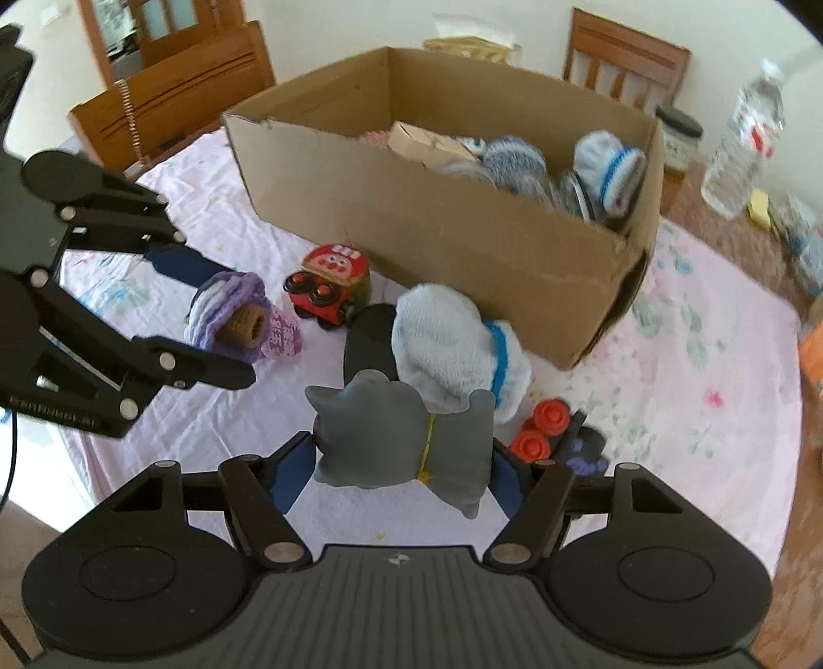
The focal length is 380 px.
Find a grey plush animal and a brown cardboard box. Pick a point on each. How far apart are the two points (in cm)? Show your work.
Grey plush animal: at (375, 433), depth ≈ 12.6 cm
Brown cardboard box: at (555, 275), depth ≈ 16.7 cm
Offset in the image plane ≈ 10.3 cm
Depth offset = 16.7 - 12.6 = 4.1 cm
Total distance = √(offset in the image plane² + depth offset²) = √(10.3² + 4.1²) = 11.1 cm
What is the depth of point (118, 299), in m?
0.268
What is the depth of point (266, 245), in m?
0.290
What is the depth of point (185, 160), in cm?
39.2
